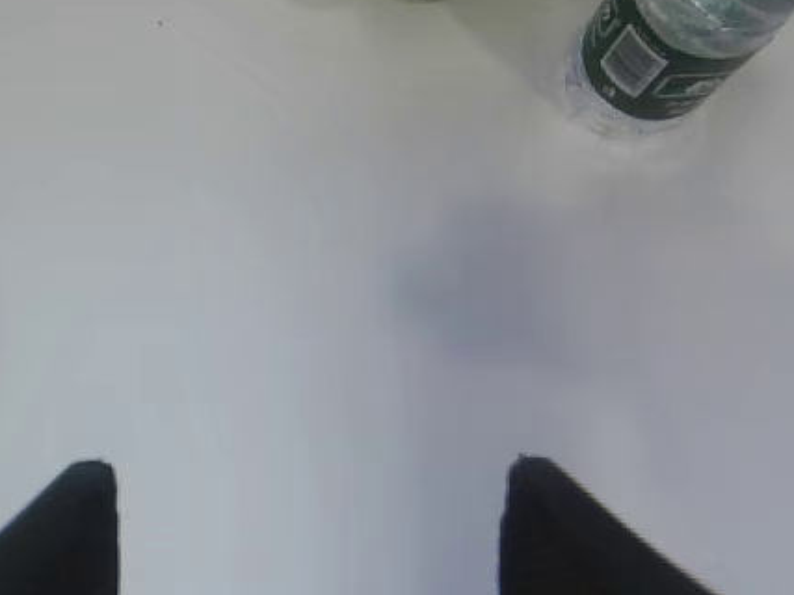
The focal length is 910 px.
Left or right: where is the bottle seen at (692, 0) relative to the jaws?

right

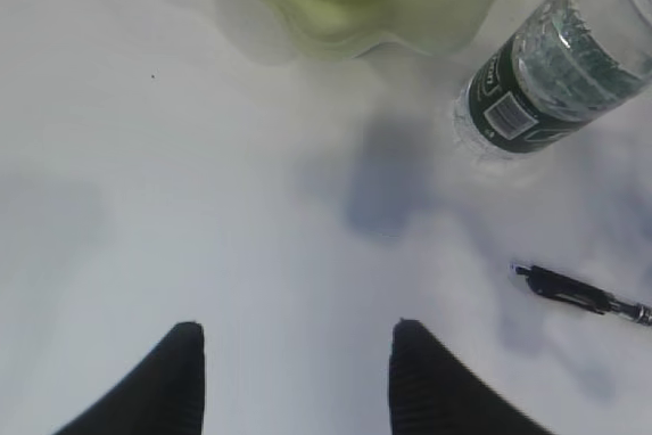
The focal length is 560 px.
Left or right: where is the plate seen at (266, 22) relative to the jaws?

left

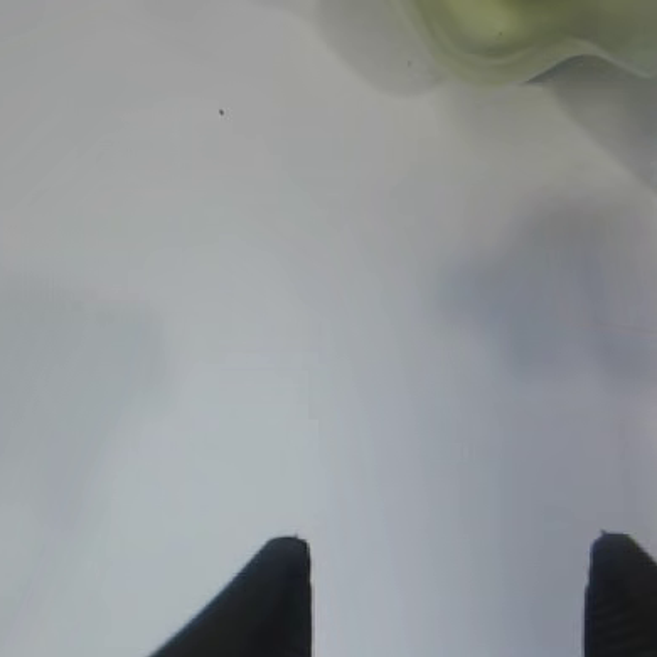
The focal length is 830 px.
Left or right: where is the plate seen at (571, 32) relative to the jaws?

right

